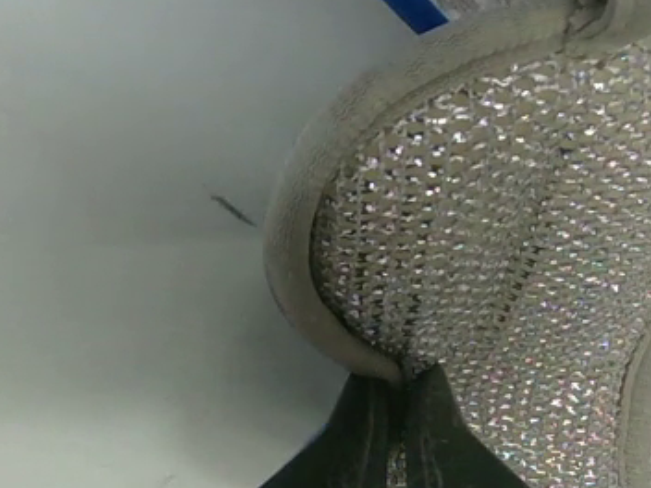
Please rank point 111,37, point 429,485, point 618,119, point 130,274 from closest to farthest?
point 429,485 → point 618,119 → point 111,37 → point 130,274

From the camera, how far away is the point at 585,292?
127 mm

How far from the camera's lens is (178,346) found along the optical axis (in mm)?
174

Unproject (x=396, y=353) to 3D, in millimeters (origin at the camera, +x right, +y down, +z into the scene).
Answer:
(12, 18, 128)

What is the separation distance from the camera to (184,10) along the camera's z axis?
0.134 meters

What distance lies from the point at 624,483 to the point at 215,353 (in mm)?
90

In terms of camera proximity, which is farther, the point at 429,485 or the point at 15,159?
the point at 15,159

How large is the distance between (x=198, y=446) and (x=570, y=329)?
0.332 ft

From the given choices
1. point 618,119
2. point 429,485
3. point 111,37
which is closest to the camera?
point 429,485

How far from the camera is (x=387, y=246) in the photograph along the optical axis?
0.115m

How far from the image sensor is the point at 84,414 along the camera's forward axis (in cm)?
17.8

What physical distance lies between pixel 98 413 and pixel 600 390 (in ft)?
0.352

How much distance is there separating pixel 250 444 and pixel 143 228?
69mm

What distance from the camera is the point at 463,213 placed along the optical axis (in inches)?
4.49

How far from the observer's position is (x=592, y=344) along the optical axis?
0.134 metres

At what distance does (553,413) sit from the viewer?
14.1 cm

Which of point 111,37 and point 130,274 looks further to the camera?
point 130,274

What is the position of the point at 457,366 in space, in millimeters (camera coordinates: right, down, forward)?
(22, 21, 132)

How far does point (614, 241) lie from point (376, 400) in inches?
1.76

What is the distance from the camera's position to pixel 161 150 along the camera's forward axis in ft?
0.484

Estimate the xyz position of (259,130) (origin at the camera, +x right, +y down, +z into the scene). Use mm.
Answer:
(-12, -21, 150)

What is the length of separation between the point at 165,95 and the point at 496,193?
62mm

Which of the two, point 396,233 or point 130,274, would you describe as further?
point 130,274
